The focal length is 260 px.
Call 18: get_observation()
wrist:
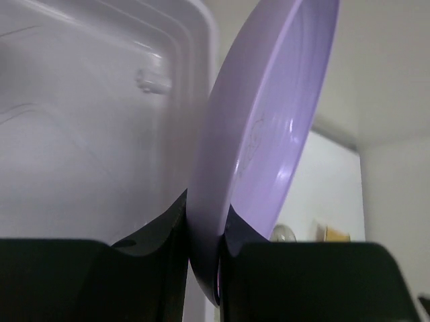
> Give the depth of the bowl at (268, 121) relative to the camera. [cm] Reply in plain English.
The bowl at (268, 121) appears at a camera distance of 19.2 centimetres.
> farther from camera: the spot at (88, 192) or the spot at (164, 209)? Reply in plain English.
Of the spot at (88, 192) and the spot at (164, 209), the one sitting further away is the spot at (164, 209).
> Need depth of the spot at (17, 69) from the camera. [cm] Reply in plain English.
The range from the camera to the spot at (17, 69) is 31.5 centimetres.
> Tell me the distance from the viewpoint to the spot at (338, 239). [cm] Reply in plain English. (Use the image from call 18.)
The spot at (338, 239) sits 70.0 centimetres from the camera.
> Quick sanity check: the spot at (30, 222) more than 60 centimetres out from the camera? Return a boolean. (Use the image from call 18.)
False
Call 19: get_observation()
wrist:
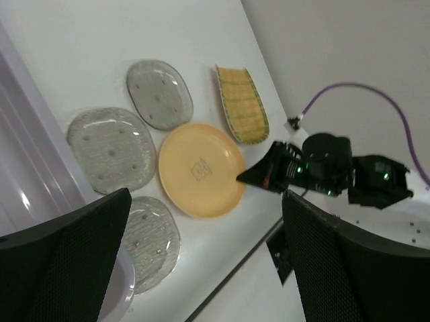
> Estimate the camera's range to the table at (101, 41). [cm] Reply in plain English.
In this image, the depth of the table at (101, 41) is roughly 47.2 centimetres.
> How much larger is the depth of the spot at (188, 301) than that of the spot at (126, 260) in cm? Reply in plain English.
The range offset of the spot at (188, 301) beyond the spot at (126, 260) is 16.5 centimetres.
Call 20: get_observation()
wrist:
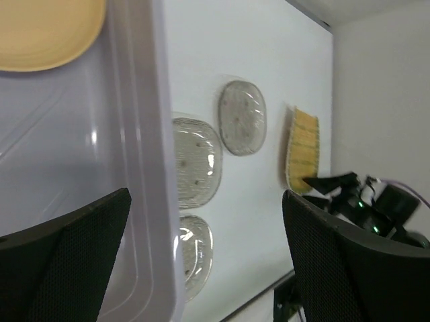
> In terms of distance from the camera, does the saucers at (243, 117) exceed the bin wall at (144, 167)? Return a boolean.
True
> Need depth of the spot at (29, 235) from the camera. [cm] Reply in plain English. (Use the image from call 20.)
Measured from the camera, the spot at (29, 235) is 8.2 centimetres away.
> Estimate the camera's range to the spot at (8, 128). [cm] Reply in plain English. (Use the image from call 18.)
The distance from the camera to the spot at (8, 128) is 30.1 centimetres.
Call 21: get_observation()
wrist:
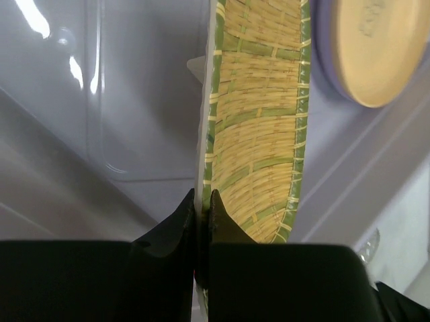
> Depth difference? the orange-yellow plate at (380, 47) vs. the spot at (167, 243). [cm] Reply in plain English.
Compared with the spot at (167, 243), the orange-yellow plate at (380, 47) is farther from the lens by 23.5 centimetres.
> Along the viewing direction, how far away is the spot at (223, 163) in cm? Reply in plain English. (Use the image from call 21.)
The distance between the camera and the spot at (223, 163) comes out to 17.1 centimetres.
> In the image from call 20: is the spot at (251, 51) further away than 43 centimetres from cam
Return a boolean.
True
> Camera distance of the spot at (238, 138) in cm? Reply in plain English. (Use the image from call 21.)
The range from the camera to the spot at (238, 138) is 18.0 centimetres.
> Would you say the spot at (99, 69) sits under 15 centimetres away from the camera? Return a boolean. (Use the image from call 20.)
False
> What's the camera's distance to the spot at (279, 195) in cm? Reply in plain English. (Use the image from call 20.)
Measured from the camera, the spot at (279, 195) is 65.5 centimetres away.
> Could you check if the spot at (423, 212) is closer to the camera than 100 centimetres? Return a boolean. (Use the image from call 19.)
True
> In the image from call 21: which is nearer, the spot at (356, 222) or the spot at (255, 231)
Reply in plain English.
Between the spot at (356, 222) and the spot at (255, 231), the one that comes first in depth is the spot at (255, 231).
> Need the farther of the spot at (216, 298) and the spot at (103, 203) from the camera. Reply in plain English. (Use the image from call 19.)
Of the spot at (216, 298) and the spot at (103, 203), the camera is farther from the spot at (216, 298).
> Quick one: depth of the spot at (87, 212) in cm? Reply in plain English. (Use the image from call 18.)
The z-distance from the camera to the spot at (87, 212) is 34.1 centimetres.
